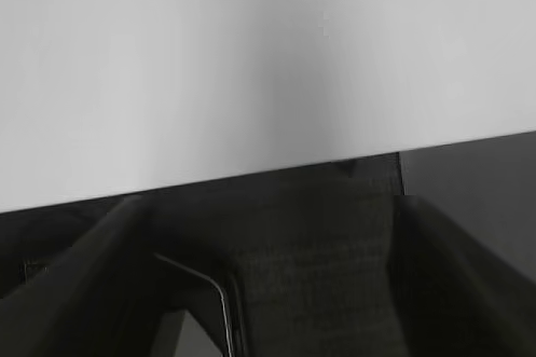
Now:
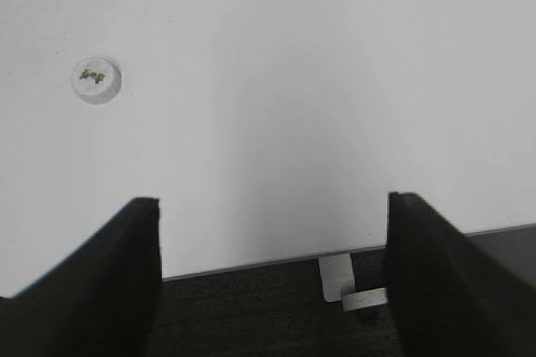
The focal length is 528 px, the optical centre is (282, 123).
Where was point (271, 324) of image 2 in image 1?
hidden
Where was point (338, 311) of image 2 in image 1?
hidden
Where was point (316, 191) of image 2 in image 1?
[305, 95]
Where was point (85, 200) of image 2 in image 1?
[36, 100]
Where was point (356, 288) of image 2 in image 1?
hidden
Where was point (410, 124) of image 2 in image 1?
[420, 15]
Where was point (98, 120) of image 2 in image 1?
[41, 1]
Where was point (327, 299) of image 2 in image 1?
hidden
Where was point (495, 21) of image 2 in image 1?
out of view
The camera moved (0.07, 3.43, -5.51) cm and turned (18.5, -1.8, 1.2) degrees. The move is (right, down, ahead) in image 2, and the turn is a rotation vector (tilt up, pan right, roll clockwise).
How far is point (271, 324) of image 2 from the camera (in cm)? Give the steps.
Match in image 1: hidden, so can't triangulate
Estimated depth ≈ 99.2 cm
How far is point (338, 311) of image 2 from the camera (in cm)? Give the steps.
Match in image 1: hidden, so can't triangulate
Estimated depth ≈ 99.9 cm
